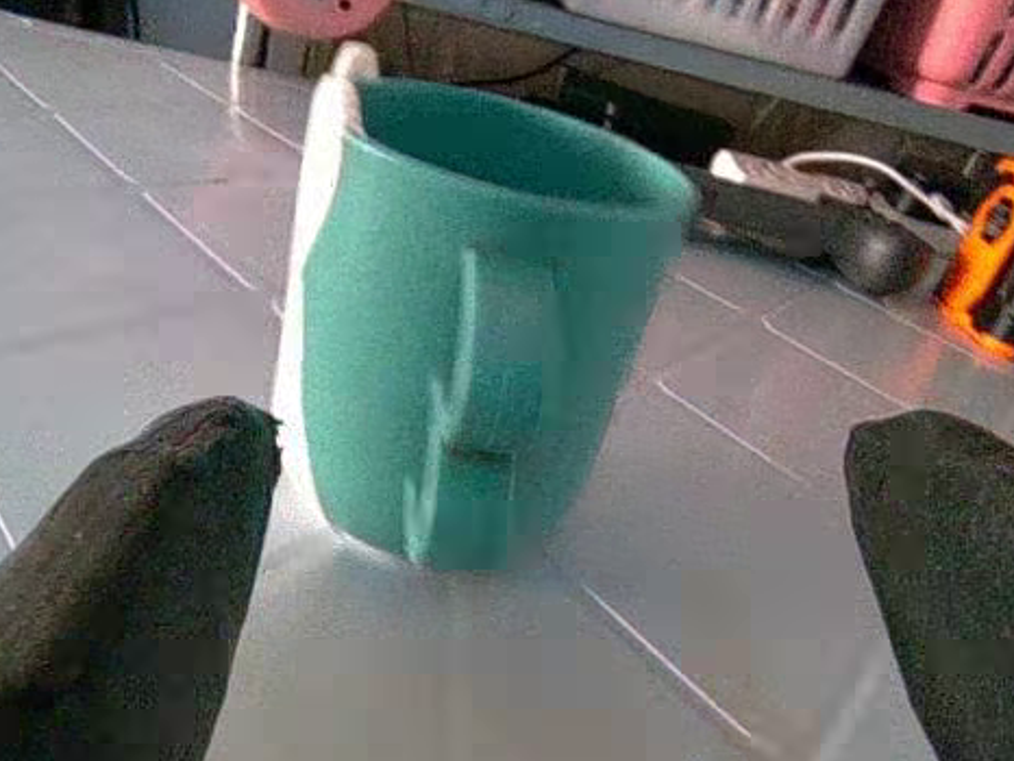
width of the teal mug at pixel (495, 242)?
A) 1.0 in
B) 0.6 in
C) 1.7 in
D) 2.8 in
D)
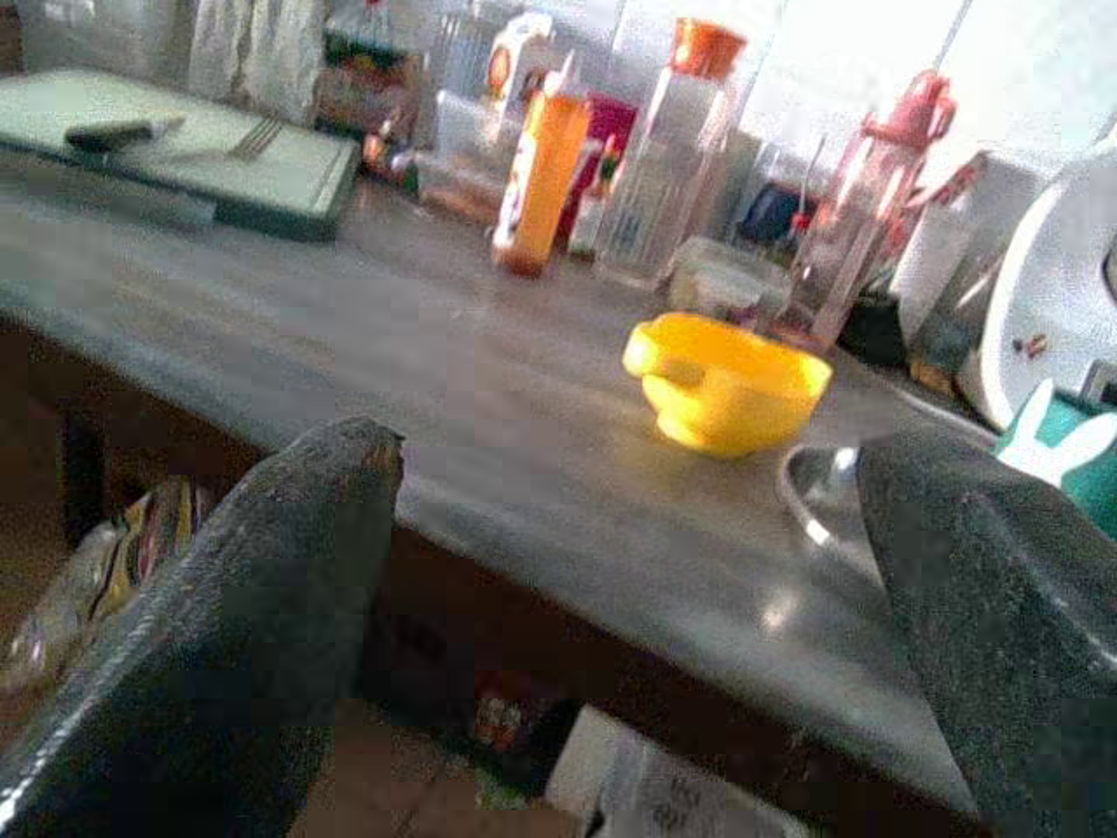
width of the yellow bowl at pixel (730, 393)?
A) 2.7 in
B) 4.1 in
B)
